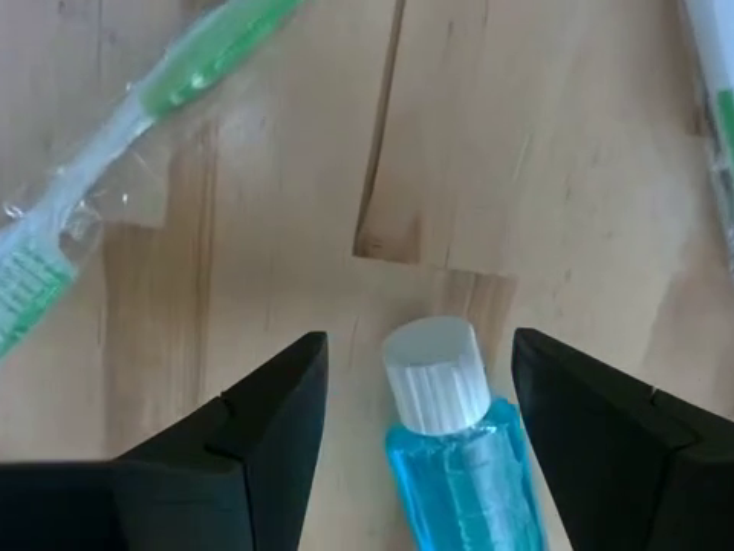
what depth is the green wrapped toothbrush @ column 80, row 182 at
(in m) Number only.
0.110

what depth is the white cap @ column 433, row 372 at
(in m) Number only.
0.119

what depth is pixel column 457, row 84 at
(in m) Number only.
0.114

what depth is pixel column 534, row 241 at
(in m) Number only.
0.127

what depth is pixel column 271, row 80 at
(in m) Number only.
0.110

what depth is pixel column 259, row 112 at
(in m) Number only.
0.111

